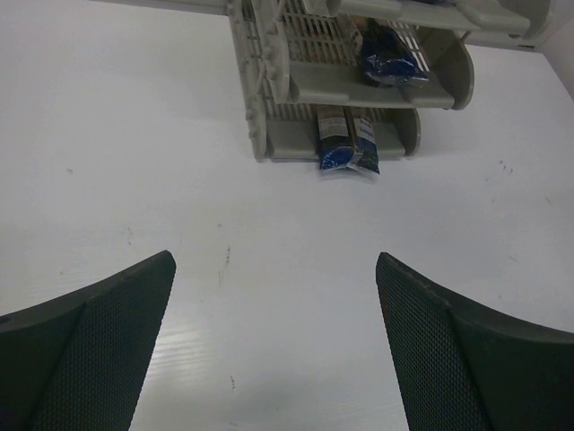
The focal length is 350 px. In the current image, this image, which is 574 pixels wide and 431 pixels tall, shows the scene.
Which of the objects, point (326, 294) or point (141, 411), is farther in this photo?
point (326, 294)

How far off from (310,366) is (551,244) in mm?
443

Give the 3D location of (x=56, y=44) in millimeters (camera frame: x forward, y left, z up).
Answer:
(452, 300, 226)

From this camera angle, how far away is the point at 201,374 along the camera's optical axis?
0.340 m

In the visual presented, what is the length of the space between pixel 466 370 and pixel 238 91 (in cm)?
49.1

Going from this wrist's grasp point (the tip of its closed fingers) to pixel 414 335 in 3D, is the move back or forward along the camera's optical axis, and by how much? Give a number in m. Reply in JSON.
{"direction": "back", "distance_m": 0.048}

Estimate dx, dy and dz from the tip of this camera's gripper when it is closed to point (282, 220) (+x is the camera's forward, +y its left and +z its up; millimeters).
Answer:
(285, 0, 15)

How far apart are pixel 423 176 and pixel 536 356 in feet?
1.697

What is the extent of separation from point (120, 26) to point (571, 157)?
31.84 inches

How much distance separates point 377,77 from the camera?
1.295 ft

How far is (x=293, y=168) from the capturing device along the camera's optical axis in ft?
1.544

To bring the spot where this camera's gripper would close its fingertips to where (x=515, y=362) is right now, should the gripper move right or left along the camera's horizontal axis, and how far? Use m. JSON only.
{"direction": "right", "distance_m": 0.043}

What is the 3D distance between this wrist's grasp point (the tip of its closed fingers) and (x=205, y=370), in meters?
0.246

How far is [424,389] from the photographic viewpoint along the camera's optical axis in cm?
9.4

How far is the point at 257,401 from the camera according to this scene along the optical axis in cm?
34.4

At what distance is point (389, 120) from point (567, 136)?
420 millimetres

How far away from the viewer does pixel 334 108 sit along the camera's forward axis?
49.2cm

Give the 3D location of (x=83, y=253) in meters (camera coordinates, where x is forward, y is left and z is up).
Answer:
(0.356, 0.207, -0.035)

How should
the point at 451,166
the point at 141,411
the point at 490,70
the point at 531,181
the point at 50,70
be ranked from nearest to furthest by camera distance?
the point at 141,411, the point at 50,70, the point at 451,166, the point at 531,181, the point at 490,70

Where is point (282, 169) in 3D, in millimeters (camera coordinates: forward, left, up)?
(465, 7, 65)

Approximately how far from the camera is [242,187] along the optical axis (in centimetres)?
43.8

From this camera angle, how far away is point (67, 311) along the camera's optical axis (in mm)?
83

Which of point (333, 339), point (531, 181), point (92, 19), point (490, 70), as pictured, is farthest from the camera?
point (490, 70)

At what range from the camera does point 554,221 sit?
1.879ft

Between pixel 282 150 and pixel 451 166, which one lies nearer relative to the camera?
pixel 282 150

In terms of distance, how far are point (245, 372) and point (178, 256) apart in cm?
13.9

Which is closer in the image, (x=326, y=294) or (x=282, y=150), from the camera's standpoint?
(x=326, y=294)
